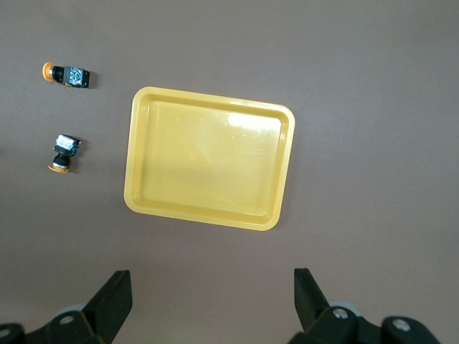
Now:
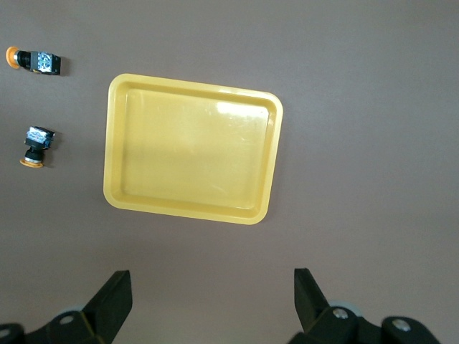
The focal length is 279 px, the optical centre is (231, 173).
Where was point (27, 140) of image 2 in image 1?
[56, 147]
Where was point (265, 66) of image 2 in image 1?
[278, 80]
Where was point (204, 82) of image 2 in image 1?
[220, 95]
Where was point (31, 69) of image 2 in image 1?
[63, 83]
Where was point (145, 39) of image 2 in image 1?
[167, 55]
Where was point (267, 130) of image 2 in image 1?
[280, 140]
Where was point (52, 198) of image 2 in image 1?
[75, 202]
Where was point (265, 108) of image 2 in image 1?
[278, 120]
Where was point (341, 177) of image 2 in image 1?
[351, 186]
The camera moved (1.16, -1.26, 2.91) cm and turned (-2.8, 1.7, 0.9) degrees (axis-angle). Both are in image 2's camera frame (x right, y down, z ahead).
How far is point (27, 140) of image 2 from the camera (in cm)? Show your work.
In image 1: (56, 147)
Lens distortion: small
Without the rotation = (56, 147) rotated by (2.8, -1.7, -0.9) degrees = (43, 135)
Shift in x = 43 - 27 = 16 px
Pixels from centre = 43 - 231 = -188 px
Depth = (focal length × move right - pixels from centre × move ahead) / shift = (279 × 1.16 - (-188) × 2.91) / 16 = (323.64 - (-547.08)) / 16 = 870.72 / 16 = 54.4 cm
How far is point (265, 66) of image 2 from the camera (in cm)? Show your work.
In image 1: (278, 80)
Lens distortion: small
Without the rotation = (278, 80) rotated by (2.8, -1.7, -0.9) degrees = (269, 64)
Shift in x = 269 - 265 = 4 px, too small to triangulate
Depth by eye ≈ 53.7 cm
